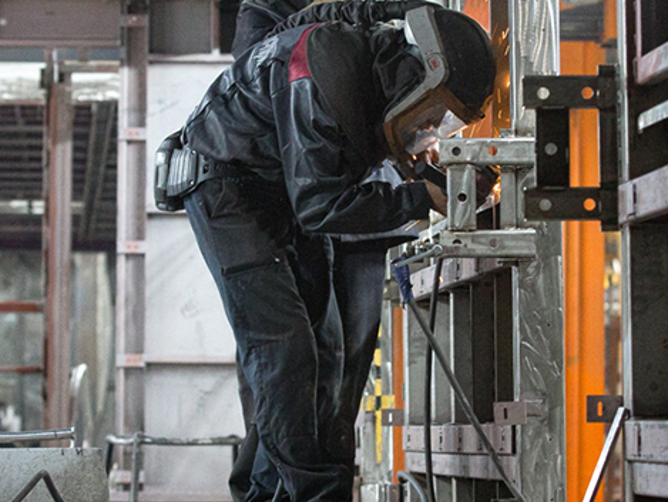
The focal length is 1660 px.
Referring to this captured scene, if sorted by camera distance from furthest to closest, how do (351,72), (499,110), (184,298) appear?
(184,298) > (499,110) > (351,72)

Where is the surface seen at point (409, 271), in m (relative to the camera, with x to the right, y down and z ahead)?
(0.32, 0.09, 6.96)

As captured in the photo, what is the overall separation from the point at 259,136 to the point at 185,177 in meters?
0.40

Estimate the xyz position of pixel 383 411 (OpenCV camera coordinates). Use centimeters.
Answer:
(26, 84, 879)

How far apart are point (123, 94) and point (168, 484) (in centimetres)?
315

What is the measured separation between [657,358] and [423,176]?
5.99 ft

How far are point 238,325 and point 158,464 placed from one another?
7.54 meters

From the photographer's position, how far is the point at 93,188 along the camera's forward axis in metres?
22.7

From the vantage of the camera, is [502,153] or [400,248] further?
[400,248]

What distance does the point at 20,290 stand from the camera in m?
28.2

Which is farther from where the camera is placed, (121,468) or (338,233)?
(121,468)

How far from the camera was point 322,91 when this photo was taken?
5367 mm

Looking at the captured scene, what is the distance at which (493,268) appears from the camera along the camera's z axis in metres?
6.16

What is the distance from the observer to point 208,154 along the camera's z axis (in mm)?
5961

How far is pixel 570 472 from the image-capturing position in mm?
11392

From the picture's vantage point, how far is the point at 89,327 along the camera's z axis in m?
24.8

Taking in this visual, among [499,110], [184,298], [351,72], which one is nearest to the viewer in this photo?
[351,72]

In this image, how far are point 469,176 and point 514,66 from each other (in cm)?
57

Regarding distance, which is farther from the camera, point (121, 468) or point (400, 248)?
point (121, 468)

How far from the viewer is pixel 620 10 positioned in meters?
4.57

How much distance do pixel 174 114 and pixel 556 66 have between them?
7.67 m

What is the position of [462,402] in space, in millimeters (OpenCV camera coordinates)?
(462, 545, 6021)

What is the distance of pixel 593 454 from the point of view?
38.2 ft
